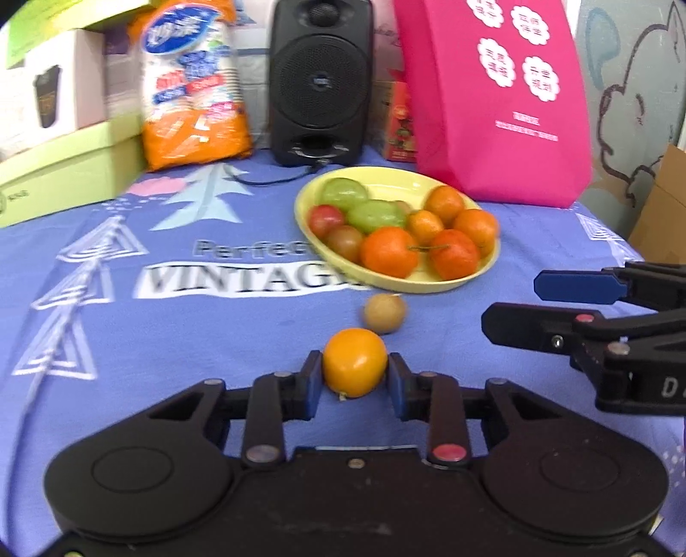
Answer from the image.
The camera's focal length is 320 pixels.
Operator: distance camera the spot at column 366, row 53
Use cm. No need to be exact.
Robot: about 31 centimeters
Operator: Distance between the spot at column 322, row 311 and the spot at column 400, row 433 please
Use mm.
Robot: about 95 millimeters
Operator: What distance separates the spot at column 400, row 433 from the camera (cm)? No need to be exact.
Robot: about 15 centimeters
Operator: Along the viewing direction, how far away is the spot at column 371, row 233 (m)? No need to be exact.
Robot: about 0.23 meters
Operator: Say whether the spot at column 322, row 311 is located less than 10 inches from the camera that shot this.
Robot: yes
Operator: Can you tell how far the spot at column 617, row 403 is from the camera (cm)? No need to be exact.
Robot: about 7 centimeters
